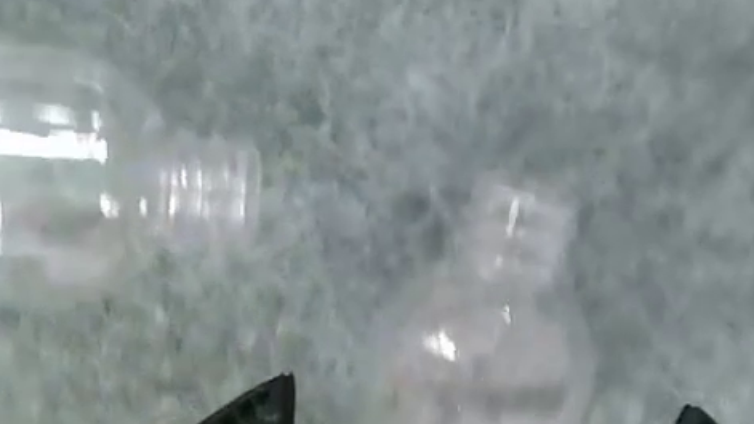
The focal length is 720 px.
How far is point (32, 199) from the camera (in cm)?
14.7
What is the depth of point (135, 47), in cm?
13.7
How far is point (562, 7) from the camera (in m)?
0.14
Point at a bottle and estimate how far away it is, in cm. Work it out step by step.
Pixel: (15, 170)
Edges: (35, 293), (56, 49)
Apparent size = √((56 − 35)² + (293 − 49)²) = 245 px
Physical size ≈ 5.1 cm
Depth = focal length × physical size ÷ apparent size = 720 × 5.1 ÷ 245 = 15.0 cm
